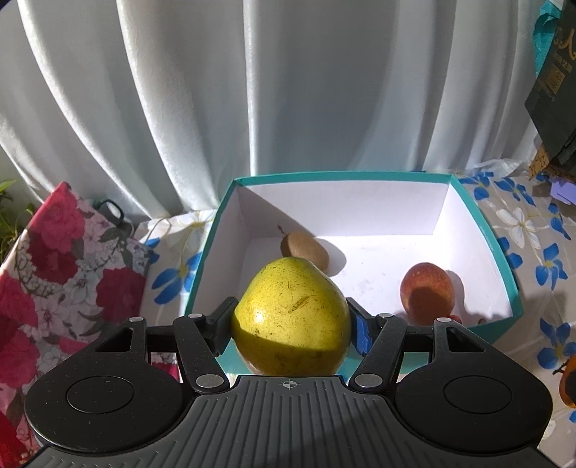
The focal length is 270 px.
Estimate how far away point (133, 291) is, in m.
0.33
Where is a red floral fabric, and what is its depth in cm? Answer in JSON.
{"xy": [72, 277], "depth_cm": 25.6}
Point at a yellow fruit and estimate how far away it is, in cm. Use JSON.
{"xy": [291, 319], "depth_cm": 10.2}
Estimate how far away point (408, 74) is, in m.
0.35
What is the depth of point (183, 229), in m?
0.44
